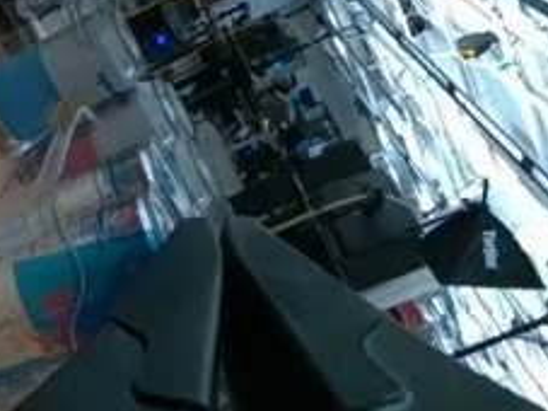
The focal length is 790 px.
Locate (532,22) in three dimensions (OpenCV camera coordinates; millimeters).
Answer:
(1376, -999, 4481)

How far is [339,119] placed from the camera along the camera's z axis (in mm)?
4735

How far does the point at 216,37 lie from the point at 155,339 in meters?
4.309

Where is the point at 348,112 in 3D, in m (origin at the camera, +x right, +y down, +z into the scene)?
(0.421, -0.554, 4.739)

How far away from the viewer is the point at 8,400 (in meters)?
0.361

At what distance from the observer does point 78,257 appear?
12.88 inches

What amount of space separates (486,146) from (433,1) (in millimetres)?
884

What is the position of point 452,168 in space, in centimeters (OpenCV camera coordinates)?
(101.1, -23.1, 482.4)

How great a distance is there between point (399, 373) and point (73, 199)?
13.29 inches

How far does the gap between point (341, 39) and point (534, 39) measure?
102.3cm

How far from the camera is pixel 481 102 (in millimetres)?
4747

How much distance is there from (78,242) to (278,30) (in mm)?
4192

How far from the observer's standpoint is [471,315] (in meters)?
4.070

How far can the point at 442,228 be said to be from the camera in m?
3.262

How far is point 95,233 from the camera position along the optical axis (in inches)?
13.13

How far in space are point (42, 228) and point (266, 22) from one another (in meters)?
4.228

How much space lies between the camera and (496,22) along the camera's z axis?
15.248ft

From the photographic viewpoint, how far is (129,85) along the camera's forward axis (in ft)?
1.913
